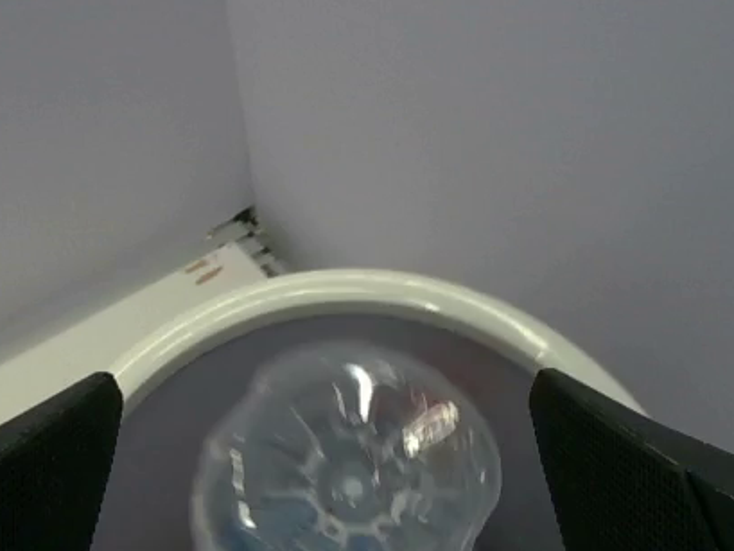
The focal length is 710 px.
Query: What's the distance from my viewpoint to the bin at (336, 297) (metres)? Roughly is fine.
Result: 0.32 metres
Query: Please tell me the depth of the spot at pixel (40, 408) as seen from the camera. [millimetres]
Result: 118 millimetres
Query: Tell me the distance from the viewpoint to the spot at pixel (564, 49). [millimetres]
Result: 349 millimetres
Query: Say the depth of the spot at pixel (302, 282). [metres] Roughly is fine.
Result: 0.32 metres
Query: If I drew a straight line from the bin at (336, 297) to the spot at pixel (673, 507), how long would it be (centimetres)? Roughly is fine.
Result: 24 centimetres
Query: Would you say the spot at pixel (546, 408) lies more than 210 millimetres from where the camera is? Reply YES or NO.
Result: NO
